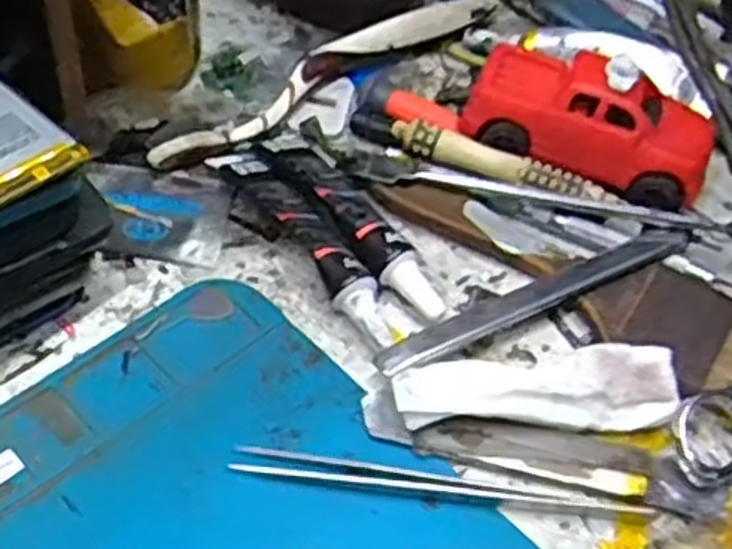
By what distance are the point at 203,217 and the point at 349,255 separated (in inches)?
2.47

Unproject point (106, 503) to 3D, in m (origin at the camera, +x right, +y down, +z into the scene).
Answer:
(-0.081, 0.071, 0.286)

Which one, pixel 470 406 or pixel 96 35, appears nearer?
pixel 470 406

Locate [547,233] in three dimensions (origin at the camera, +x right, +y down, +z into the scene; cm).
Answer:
(6.8, -1.4, 37.8)

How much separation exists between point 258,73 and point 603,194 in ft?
0.497

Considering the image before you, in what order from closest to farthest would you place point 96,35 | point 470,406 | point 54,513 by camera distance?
1. point 54,513
2. point 470,406
3. point 96,35

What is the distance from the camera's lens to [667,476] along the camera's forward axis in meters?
0.315

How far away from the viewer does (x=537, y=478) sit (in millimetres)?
307

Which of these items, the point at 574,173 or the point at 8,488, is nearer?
the point at 8,488

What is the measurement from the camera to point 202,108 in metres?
0.407

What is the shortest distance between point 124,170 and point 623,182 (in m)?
0.192

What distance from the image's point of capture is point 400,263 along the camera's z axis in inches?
13.66

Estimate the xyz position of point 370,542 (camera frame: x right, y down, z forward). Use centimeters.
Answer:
(0.1, 8.2, 28.7)

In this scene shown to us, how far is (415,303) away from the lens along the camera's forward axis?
1.126ft

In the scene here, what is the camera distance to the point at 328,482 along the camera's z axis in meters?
0.299

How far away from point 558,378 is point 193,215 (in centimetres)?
14.8

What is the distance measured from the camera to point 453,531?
0.292 metres

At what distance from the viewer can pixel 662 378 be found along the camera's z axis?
0.327m

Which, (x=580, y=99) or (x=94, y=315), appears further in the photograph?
(x=580, y=99)

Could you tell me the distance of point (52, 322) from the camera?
330mm

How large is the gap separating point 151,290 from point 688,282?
0.195 meters

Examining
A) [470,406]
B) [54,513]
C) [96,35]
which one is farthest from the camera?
[96,35]

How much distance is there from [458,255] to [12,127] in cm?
16.9
